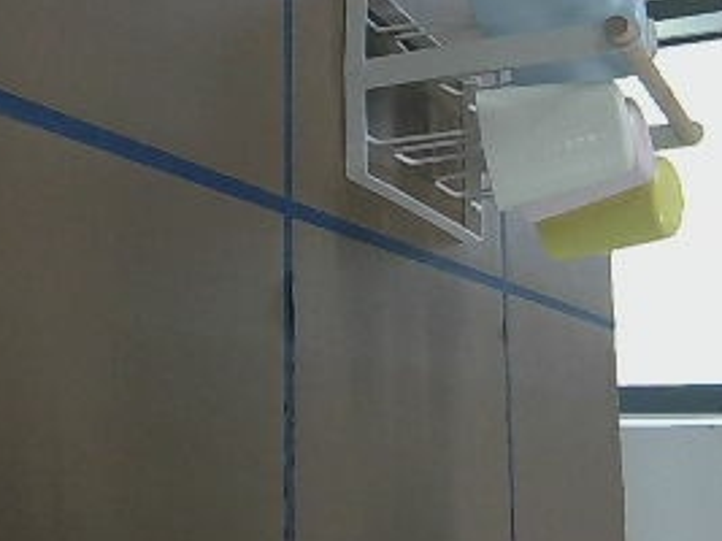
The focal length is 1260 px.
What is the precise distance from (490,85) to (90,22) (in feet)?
1.176

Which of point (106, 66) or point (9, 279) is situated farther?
point (106, 66)

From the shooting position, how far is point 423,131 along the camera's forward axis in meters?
0.915

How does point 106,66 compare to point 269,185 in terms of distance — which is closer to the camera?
point 106,66

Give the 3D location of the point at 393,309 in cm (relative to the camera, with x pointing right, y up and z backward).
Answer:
(2.1, -2.6, -83.9)

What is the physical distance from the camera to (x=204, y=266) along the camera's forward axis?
2.019ft

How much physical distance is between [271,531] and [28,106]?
0.279 m

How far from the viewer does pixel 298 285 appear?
2.340 feet

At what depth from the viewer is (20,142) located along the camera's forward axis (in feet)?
1.600

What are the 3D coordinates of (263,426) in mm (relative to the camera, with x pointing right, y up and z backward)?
(-51, -82, -662)

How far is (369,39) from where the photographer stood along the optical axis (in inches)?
31.96

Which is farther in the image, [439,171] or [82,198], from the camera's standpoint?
[439,171]

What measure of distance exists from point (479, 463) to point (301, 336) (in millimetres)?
315

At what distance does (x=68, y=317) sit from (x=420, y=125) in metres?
0.445

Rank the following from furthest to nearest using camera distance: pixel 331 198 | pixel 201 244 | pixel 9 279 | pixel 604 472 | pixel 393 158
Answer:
pixel 604 472, pixel 393 158, pixel 331 198, pixel 201 244, pixel 9 279

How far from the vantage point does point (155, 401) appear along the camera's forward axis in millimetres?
567

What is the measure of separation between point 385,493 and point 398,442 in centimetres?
3.9

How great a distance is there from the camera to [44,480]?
1.611 ft

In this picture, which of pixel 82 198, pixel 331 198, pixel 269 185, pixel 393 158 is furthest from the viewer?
pixel 393 158

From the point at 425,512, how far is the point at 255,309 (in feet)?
0.890

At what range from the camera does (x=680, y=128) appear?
89.8 cm

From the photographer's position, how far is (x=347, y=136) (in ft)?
2.579

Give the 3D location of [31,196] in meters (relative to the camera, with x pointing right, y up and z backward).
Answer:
(-0.132, 0.030, -0.491)
